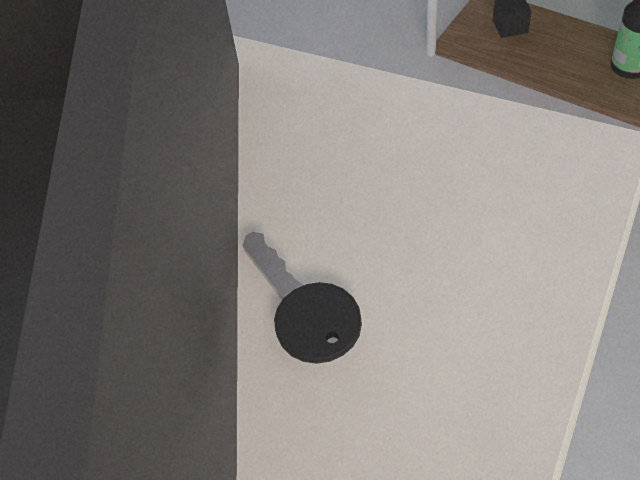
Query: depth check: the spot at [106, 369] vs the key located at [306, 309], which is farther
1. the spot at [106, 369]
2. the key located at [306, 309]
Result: 2
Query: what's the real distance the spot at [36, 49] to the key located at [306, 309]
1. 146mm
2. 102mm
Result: 1
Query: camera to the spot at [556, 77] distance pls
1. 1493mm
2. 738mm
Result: 1
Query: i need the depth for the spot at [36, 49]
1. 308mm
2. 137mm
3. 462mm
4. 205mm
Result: 1
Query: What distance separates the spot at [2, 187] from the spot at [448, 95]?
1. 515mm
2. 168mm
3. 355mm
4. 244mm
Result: 2
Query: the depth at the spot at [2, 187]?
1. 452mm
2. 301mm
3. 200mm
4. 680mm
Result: 2
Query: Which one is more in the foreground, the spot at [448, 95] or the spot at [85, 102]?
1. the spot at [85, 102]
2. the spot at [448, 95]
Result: 1
